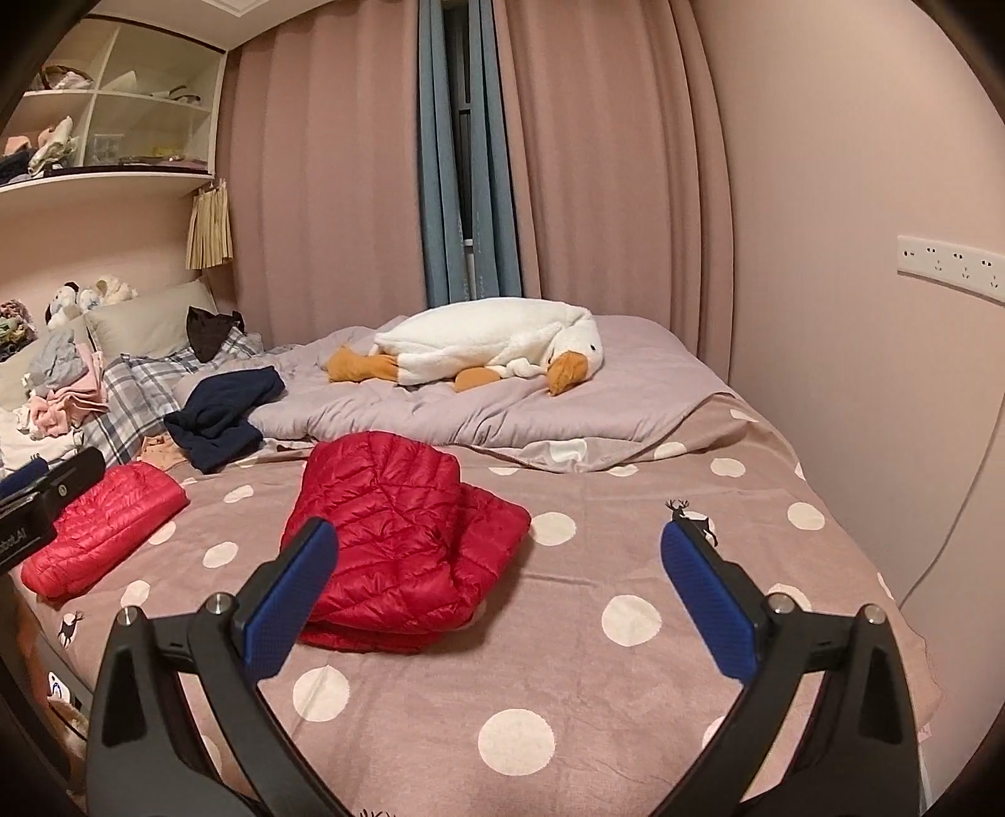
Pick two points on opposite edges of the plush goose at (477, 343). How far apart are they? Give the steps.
Physical span ≈ 58.5 cm
Opposite edges: (374, 339), (602, 348)
Apparent span = sqrt((602 - 374)^2 + (348 - 339)^2) = 228 px
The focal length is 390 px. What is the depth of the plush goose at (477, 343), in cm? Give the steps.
Depth = focal length * physical span / apparent span = 390 * 58.5 / 228 = 100.1 cm
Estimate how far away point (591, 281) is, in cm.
144.4
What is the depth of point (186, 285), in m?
1.350
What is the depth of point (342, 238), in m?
1.474
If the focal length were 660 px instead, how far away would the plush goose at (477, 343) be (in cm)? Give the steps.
Depth = focal length * physical span / apparent span = 660 * 58.5 / 228 = 169.3 cm
